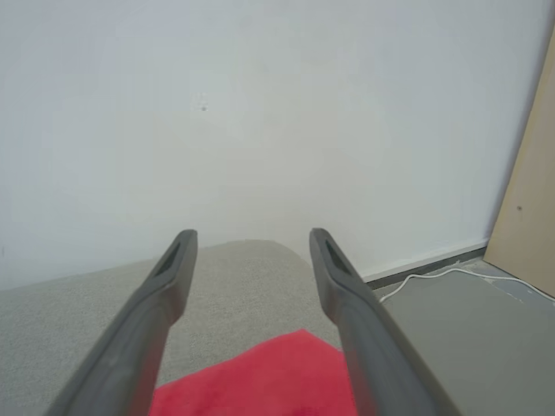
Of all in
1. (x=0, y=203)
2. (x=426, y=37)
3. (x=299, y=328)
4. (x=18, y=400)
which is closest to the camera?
(x=18, y=400)

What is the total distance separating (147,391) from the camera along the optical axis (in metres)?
0.063

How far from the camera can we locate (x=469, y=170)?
0.736m

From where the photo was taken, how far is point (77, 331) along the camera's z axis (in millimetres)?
249

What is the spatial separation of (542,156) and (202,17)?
0.818m

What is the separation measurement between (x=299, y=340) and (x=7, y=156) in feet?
1.553

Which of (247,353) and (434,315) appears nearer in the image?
(247,353)

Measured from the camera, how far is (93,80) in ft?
1.273

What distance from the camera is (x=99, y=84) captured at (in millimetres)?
393

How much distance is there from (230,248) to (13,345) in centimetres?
24.8

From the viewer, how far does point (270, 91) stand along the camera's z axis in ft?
1.593

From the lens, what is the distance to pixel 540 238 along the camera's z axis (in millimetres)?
730

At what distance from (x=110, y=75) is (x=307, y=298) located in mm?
409

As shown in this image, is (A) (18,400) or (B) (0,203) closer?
(A) (18,400)

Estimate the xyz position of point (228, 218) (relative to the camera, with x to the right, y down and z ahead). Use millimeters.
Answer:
(-96, 20, 549)

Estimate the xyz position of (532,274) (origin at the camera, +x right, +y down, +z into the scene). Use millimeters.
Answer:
(673, 175, 761)

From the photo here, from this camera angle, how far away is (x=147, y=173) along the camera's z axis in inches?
18.27
